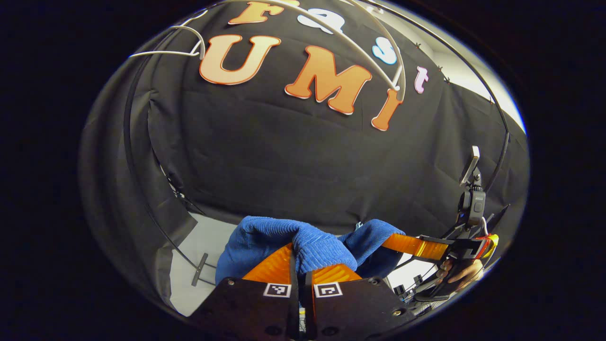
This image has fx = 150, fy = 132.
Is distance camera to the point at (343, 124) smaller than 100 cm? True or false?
true

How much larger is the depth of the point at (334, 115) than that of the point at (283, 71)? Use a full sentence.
The point at (334, 115) is farther from the camera than the point at (283, 71) by 14.0 cm.

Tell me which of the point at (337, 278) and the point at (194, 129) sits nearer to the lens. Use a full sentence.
Of the point at (337, 278) and the point at (194, 129), the shallower in depth is the point at (337, 278).

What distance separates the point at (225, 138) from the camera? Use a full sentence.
The point at (225, 138) lies at roughly 63.8 cm from the camera.

